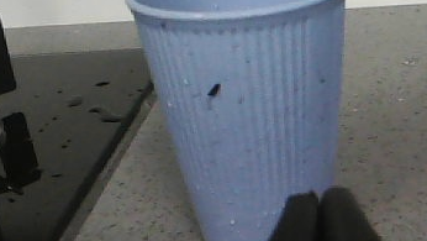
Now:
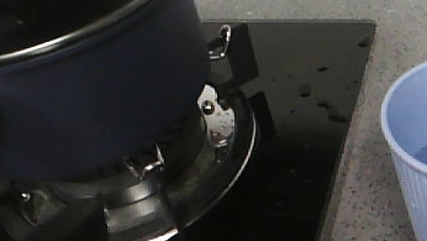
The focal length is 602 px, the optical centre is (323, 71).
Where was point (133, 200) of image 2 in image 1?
out of view
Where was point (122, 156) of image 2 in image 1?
out of view
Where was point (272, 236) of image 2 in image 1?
out of view
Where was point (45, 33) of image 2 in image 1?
out of view
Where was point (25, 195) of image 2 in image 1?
out of view
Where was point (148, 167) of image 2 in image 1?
out of view
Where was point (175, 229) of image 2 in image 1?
out of view
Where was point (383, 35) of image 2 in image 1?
hidden
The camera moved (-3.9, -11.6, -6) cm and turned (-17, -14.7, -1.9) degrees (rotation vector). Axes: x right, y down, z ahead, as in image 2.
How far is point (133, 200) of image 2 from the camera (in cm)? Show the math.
Same point in image 1: out of view, so can't triangulate
Depth: about 37.8 cm
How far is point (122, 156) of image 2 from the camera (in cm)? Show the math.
Same point in image 1: out of view, so can't triangulate
Depth: about 33.0 cm
